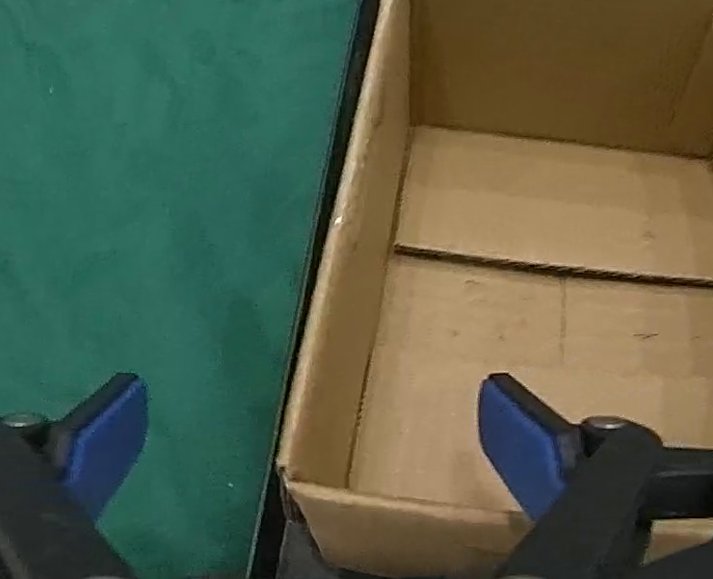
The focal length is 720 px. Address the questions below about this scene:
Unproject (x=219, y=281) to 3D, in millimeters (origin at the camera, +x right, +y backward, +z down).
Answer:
(-57, -297, -3)

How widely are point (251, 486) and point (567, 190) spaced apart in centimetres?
17.2

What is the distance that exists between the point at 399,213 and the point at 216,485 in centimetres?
12.8

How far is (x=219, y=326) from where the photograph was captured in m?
0.288

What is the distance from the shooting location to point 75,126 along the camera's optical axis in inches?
13.62

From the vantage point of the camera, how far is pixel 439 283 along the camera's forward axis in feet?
0.900

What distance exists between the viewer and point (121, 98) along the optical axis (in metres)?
0.354

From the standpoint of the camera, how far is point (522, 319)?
0.870ft

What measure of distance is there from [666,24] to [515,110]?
0.076m

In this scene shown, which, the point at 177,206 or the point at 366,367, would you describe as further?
the point at 177,206

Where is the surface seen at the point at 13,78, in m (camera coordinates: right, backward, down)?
(-0.198, -0.367, -0.119)

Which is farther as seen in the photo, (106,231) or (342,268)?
(106,231)

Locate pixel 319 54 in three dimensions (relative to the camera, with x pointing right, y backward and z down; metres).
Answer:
(-0.019, -0.359, -0.122)

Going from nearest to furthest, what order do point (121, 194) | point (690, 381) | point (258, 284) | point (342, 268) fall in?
point (342, 268) → point (690, 381) → point (258, 284) → point (121, 194)

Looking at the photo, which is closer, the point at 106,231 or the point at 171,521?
the point at 171,521

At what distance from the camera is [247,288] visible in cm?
29.5

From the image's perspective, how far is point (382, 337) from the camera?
26.4 centimetres

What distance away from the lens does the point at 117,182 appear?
0.327 metres

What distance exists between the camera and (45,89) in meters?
0.361

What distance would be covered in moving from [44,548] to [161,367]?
0.218 m

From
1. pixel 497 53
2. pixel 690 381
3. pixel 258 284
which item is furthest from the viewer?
pixel 258 284

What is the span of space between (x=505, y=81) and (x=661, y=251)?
0.094 meters

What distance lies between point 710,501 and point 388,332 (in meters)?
0.179
